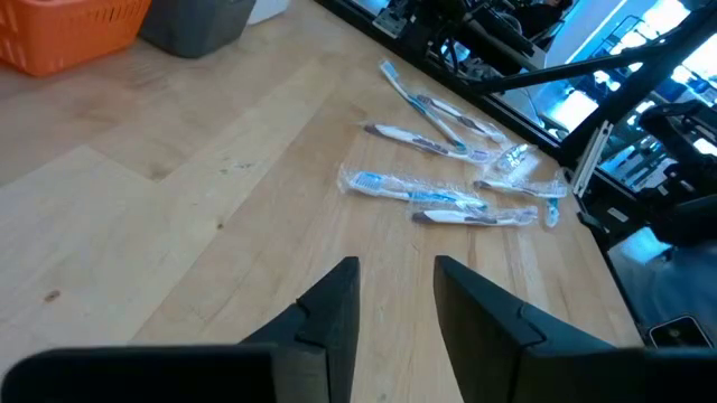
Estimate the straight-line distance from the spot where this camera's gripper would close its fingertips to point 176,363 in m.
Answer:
0.08

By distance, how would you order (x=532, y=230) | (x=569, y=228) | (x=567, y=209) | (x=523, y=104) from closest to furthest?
(x=532, y=230) < (x=569, y=228) < (x=567, y=209) < (x=523, y=104)

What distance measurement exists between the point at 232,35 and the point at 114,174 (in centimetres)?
22.7

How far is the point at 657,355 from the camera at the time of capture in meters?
0.04

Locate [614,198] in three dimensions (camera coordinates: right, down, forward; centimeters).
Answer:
(50.4, -1.2, 71.7)

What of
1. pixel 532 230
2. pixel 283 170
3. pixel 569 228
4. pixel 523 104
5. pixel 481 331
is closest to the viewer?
pixel 481 331

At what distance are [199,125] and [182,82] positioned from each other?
5.4 cm

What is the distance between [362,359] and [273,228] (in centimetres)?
9.9

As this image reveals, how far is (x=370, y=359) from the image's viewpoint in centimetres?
20.9

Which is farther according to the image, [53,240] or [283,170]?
[283,170]

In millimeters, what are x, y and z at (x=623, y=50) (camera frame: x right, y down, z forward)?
(425, -250, 583)

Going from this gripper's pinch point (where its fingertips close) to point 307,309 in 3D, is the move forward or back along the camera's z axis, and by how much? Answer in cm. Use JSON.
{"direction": "back", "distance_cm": 3.8}

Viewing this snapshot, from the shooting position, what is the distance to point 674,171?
709 mm

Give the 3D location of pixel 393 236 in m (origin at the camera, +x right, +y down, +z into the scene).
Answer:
(0.026, 0.026, 0.296)

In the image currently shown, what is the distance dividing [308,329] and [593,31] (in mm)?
4696

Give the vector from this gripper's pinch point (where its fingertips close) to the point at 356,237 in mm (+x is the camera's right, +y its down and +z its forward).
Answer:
(-14, 6, 164)

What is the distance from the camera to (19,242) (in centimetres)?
16.1

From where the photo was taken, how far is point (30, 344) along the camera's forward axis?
0.457 ft

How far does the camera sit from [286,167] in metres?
0.29

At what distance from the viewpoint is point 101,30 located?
0.24 meters

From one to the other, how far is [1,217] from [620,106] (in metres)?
0.79

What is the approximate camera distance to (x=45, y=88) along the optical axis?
0.22 metres

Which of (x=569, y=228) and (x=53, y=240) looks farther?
(x=569, y=228)

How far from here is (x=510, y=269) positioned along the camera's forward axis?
1.150ft

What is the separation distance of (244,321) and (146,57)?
0.24m

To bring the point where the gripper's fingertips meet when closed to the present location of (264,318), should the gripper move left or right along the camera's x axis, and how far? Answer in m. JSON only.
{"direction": "left", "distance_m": 0.062}

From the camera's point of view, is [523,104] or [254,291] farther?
[523,104]
